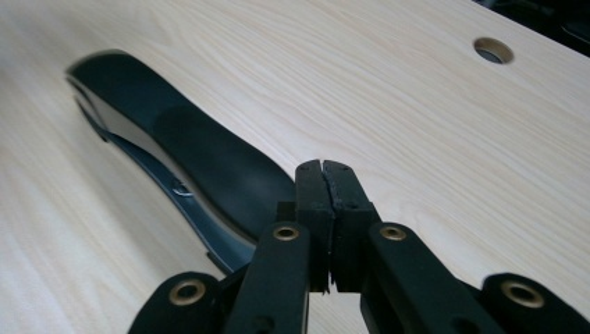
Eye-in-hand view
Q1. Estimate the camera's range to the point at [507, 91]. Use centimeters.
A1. 32.5 cm from the camera.

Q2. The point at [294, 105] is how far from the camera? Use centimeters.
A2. Close to 28.6 cm.

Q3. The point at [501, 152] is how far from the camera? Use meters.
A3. Approximately 0.280 m.

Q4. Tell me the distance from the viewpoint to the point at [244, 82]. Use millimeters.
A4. The point at [244, 82] sits about 295 mm away.

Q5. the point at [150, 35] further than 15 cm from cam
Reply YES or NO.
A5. YES.

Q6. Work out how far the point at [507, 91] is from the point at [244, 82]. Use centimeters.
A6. About 28.1 cm, straight-line.

